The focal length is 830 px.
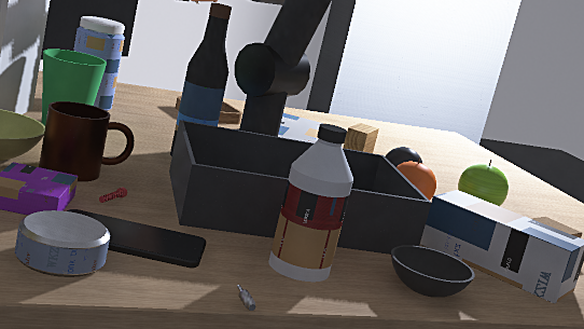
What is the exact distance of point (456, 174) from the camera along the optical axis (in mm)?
1539

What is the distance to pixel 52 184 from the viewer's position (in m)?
0.93

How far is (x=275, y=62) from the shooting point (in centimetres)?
122.2

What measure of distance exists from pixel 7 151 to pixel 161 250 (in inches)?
10.87

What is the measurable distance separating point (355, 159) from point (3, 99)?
19.76 inches

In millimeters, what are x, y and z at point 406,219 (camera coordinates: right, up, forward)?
(142, -68, 1029)

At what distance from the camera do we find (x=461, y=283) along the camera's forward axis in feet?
2.99

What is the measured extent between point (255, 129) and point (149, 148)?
162 mm

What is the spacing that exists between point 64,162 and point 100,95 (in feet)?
1.17

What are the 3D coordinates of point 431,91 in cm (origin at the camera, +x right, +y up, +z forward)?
(46.1, 24.2, 273.8)

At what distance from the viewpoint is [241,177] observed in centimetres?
97.0

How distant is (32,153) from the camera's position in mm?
1099

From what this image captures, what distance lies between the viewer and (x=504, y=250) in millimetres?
1034

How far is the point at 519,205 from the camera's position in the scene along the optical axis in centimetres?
142.3

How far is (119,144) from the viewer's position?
1.23 metres

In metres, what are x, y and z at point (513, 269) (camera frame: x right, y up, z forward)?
(0.274, -0.129, 1.029)
